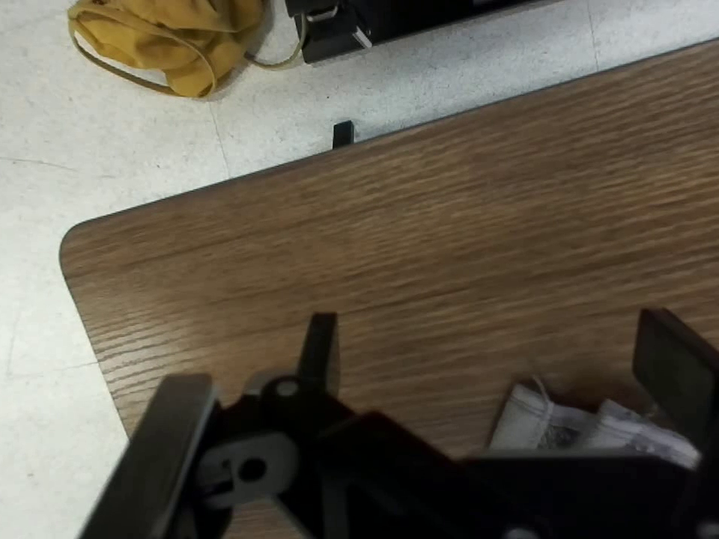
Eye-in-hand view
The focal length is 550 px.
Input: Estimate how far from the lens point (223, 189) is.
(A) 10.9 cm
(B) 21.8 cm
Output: (B)
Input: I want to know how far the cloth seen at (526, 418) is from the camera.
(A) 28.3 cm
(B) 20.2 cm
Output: (B)
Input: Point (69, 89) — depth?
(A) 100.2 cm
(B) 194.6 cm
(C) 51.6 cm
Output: (A)
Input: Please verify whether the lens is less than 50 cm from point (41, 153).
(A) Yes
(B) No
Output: (B)
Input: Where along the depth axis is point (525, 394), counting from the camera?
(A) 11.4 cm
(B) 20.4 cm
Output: (B)
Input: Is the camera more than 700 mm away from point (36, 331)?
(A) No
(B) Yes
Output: (B)
